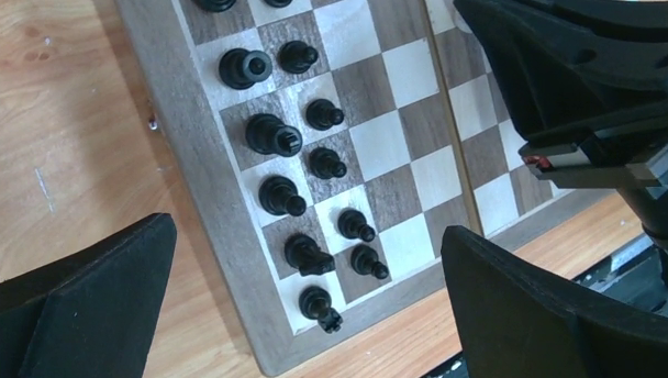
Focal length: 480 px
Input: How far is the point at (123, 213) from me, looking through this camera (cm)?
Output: 23.3 cm
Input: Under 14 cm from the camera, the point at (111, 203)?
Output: Nope
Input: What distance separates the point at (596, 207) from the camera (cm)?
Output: 36.6 cm
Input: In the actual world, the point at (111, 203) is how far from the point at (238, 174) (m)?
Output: 0.066 m
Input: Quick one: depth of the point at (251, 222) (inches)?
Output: 9.2 in
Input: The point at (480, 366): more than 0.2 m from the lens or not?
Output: Nope
